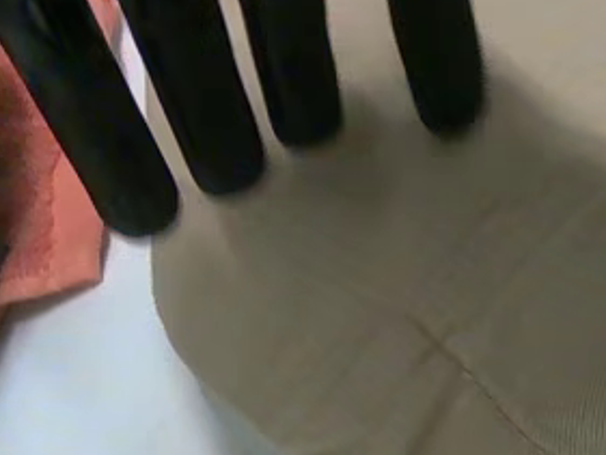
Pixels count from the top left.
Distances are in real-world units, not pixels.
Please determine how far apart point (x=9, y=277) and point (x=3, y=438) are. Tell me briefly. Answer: Straight-line distance, point (x=9, y=277) to point (x=3, y=438): 5.4 centimetres.
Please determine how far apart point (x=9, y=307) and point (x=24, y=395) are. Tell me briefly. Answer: Straight-line distance, point (x=9, y=307) to point (x=24, y=395): 3.7 centimetres.
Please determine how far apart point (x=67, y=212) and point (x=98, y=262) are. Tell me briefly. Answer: Straight-line distance, point (x=67, y=212) to point (x=98, y=262): 2.7 centimetres.
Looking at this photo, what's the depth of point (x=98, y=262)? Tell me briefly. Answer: The scene depth at point (x=98, y=262) is 26.5 centimetres.
